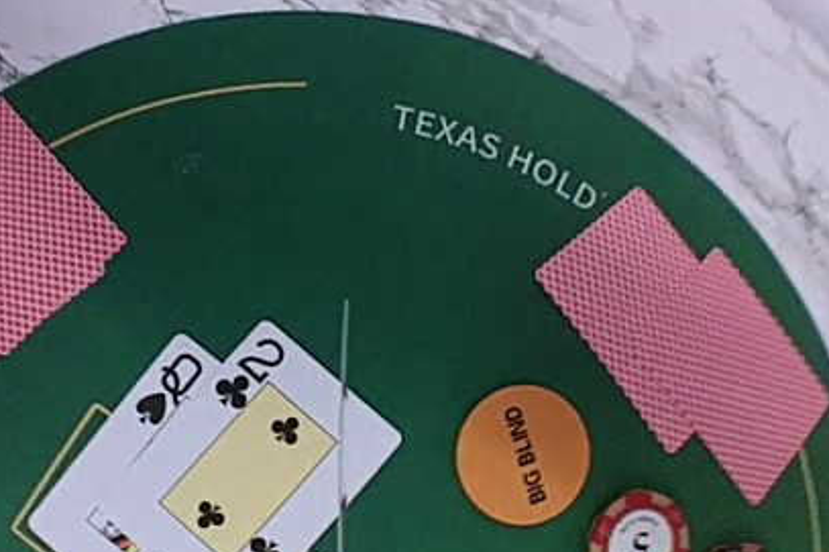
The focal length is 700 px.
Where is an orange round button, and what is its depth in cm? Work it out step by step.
Pixel: (522, 445)
Edges: (523, 385), (523, 524)
Apparent size = 524 − 385 = 139 px
Real size ≈ 4.9 cm
Depth = focal length × real size ÷ apparent size = 700 × 4.9 ÷ 139 = 24.7 cm
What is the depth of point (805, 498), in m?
0.237
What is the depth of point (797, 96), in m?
0.292
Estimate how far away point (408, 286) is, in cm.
24.9
